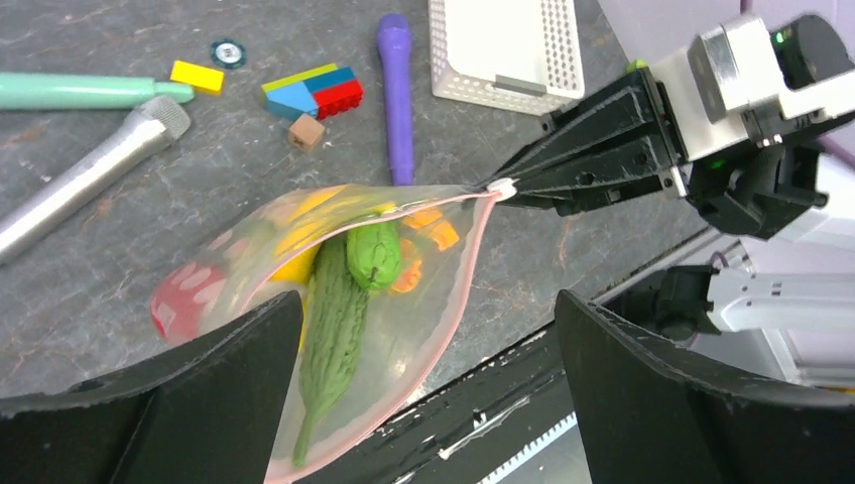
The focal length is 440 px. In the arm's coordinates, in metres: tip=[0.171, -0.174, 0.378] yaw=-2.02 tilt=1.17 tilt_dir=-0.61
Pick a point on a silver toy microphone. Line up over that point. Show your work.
Silver toy microphone: pixel (155, 125)
Spot straight below the gripper: (350, 327)
Offset right in the image ~ -0.176 m
Offset up in the image ~ 0.206 m
Image right, in the arm's axes = (cos(yaw), sin(yaw)) = (cos(-2.02), sin(-2.02)) = (-0.434, -0.901)
Image up, in the arm's axes = (-sin(yaw), cos(yaw)) = (0.901, -0.434)
Move = offset right * image right + offset up * image up = -0.176 * (-0.434, -0.901) + 0.206 * (0.901, -0.434) = (0.262, 0.069) m
Goal = tip + move = (0.171, -0.174) + (0.262, 0.069) = (0.433, -0.105) m
Distance to move = sqrt(0.262**2 + 0.069**2) = 0.271 m
Lined up before moving (within 0.02 m)? 0.271 >= 0.02, so no
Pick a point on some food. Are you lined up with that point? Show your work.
Food: pixel (372, 239)
Spot straight below the gripper: (350, 327)
Offset right in the image ~ 0.015 m
Offset up in the image ~ 0.064 m
Image right, in the arm's axes = (cos(yaw), sin(yaw)) = (cos(-2.02), sin(-2.02)) = (-0.434, -0.901)
Image up, in the arm's axes = (-sin(yaw), cos(yaw)) = (0.901, -0.434)
Move = offset right * image right + offset up * image up = 0.015 * (-0.434, -0.901) + 0.064 * (0.901, -0.434) = (0.051, -0.041) m
Goal = tip + move = (0.171, -0.174) + (0.051, -0.041) = (0.222, -0.215) m
Distance to move = sqrt(0.051**2 + (-0.041)**2) = 0.065 m
Lined up (within 0.02 m)? 0.065 >= 0.02, so no
